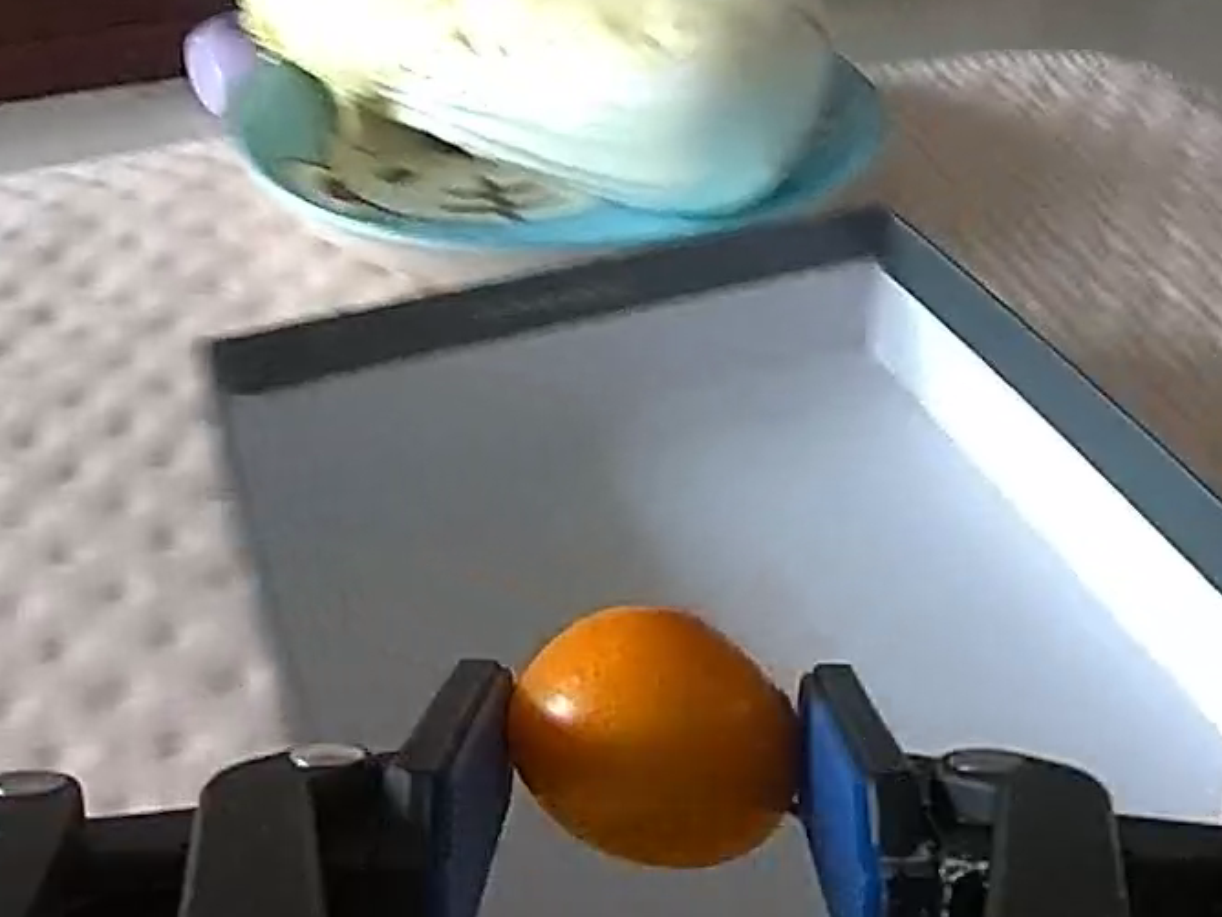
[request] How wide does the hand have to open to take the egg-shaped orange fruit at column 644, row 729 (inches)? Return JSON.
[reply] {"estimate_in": 1.2}
